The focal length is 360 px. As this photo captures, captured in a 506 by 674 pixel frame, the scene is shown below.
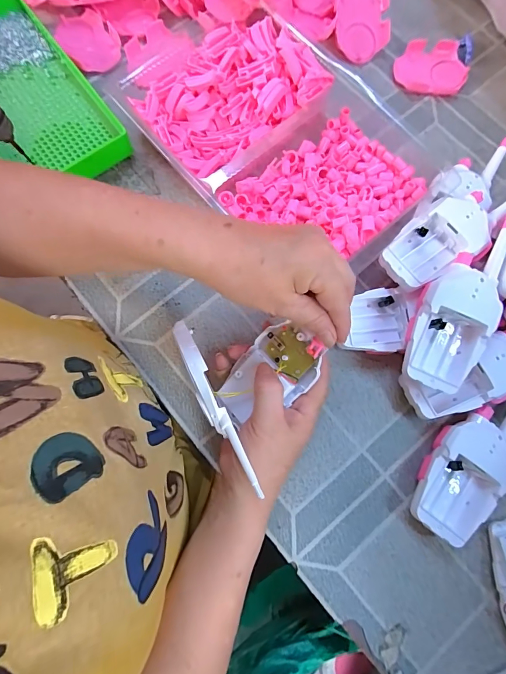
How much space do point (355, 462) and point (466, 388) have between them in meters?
0.129

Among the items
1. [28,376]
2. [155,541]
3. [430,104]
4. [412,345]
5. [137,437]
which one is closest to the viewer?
[28,376]

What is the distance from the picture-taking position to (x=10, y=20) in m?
0.423

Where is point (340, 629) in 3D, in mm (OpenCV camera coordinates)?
(100, 333, 409)

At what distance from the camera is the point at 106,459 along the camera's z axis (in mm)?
228

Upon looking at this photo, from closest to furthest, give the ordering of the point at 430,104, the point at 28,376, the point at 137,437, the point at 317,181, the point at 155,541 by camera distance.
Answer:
the point at 28,376, the point at 155,541, the point at 137,437, the point at 317,181, the point at 430,104

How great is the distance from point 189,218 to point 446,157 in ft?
1.117

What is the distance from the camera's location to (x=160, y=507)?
0.259 m

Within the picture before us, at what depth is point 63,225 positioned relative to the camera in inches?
10.29

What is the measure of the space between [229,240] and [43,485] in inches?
6.89

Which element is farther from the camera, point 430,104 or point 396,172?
point 430,104

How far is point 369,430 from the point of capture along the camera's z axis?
1.150ft

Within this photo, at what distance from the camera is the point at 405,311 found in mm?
344

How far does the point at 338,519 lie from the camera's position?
0.336m

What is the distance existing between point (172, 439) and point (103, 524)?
0.409ft

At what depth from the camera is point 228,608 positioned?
0.283 m

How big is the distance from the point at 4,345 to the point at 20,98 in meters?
0.372

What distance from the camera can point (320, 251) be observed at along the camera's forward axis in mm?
241

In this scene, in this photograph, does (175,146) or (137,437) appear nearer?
(137,437)

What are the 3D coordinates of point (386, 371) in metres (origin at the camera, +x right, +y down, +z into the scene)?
(0.136, 0.035, 0.359)

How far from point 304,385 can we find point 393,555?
0.185m

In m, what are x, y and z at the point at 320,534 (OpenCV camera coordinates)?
(0.063, 0.184, 0.335)

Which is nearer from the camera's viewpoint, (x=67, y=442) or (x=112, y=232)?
(x=67, y=442)
